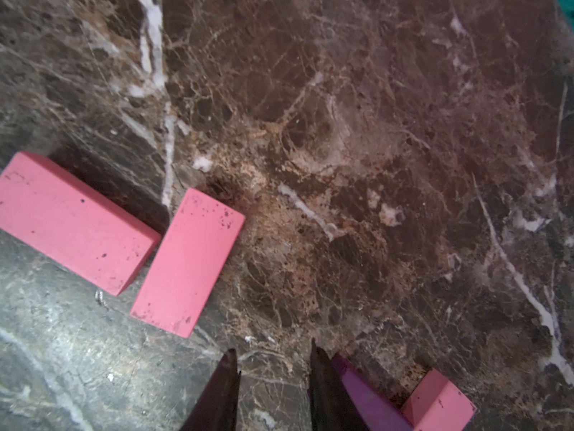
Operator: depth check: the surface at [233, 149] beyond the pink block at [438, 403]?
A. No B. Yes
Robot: A
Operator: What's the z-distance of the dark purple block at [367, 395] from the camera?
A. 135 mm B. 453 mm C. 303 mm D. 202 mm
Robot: A
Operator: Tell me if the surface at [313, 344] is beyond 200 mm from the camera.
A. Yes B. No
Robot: B
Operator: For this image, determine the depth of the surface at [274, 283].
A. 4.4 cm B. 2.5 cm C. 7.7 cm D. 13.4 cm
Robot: D
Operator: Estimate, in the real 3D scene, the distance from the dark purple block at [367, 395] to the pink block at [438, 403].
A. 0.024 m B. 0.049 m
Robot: B
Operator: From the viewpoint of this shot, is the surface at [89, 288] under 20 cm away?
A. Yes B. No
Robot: A
